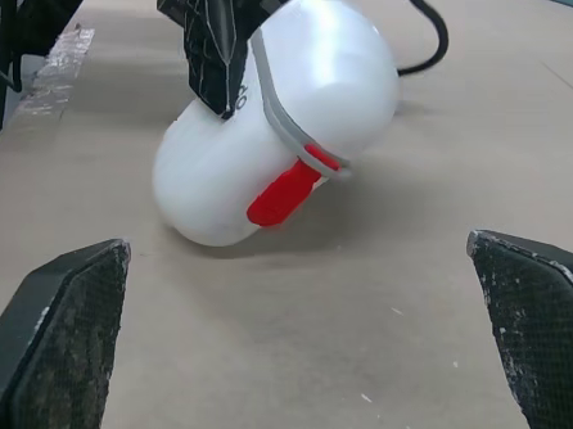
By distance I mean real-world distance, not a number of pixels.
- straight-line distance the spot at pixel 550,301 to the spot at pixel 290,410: 10.2 cm
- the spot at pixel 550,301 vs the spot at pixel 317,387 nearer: the spot at pixel 550,301
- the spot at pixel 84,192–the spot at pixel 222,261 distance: 8.4 cm
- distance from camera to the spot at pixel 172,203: 19.5 cm
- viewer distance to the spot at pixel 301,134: 16.9 cm
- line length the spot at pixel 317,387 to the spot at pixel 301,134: 8.4 cm
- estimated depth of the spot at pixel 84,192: 23.9 cm
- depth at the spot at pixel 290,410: 15.9 cm
